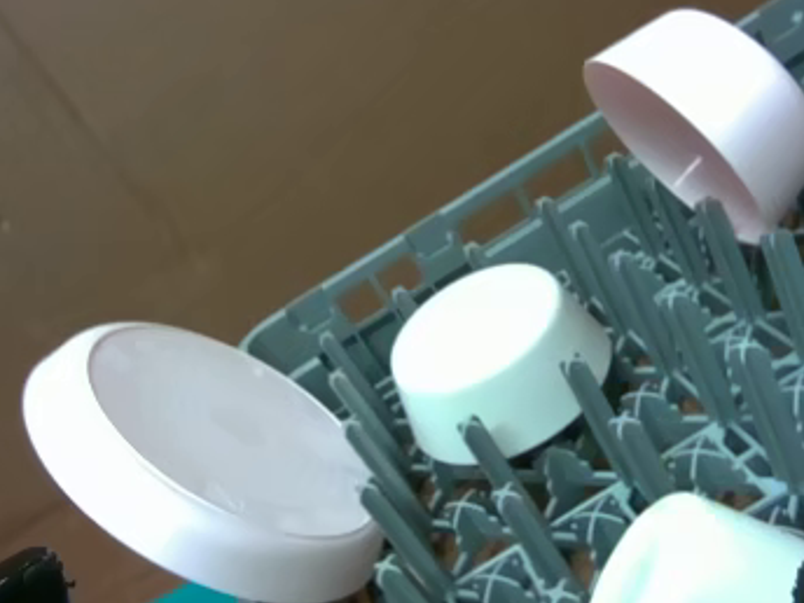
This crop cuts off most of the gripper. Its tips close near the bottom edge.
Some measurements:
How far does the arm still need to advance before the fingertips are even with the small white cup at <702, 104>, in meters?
0.242
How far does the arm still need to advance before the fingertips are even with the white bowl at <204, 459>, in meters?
0.192
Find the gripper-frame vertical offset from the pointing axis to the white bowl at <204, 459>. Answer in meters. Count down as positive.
0.116
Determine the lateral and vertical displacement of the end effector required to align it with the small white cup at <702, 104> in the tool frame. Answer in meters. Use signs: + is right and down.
(0.109, -0.022)
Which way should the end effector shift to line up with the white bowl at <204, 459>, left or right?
left
